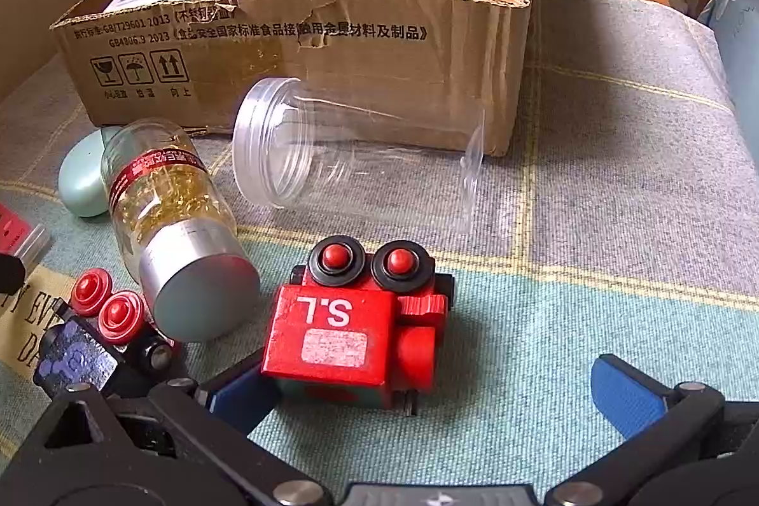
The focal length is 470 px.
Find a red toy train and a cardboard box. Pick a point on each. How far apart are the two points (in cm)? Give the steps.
Red toy train: pixel (358, 322), depth ≈ 13.1 cm
Cardboard box: pixel (393, 49), depth ≈ 17.1 cm
Gap in the image plane ≈ 9.7 cm
Depth gap = 17.1 − 13.1 = 4.0 cm
Straight-line distance = √(gap in the image plane² + depth gap²) = √(9.7² + 4.0²) = 10.5 cm
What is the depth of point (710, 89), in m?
0.274
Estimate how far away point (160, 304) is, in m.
0.125
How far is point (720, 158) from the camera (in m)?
0.225
